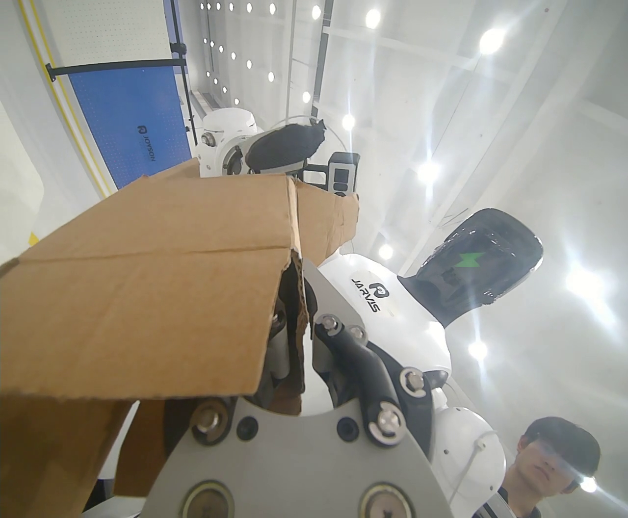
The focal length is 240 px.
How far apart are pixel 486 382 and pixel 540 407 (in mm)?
745

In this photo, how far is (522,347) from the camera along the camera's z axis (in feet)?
9.478

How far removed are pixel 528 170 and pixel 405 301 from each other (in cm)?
399.1

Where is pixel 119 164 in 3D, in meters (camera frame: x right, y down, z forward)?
(-2.057, -1.134, 2.575)

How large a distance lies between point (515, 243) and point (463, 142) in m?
4.268

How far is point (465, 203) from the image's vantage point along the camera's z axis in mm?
3878

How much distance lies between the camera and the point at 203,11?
486.7 cm

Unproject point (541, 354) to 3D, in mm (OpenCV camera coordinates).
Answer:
(2986, 1126, 2682)

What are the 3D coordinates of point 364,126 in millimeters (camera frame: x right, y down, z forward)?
(1255, -2658, 4474)

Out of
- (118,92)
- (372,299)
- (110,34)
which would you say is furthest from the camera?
(118,92)

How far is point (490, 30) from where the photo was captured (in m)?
2.685

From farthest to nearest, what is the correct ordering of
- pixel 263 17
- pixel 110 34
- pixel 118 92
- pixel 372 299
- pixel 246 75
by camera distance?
pixel 246 75
pixel 263 17
pixel 118 92
pixel 110 34
pixel 372 299

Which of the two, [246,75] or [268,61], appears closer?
[268,61]

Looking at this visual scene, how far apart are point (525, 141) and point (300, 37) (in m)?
4.456

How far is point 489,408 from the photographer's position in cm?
333.1

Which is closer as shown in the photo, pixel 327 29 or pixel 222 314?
pixel 222 314

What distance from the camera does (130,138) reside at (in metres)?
2.443

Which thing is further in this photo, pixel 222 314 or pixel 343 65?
pixel 343 65

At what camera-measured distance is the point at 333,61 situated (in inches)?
170.41

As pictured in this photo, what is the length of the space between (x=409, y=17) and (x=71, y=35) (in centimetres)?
423.1

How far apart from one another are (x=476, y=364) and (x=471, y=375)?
0.233 m

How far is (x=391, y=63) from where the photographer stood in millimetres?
3680

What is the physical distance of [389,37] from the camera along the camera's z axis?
3.501m
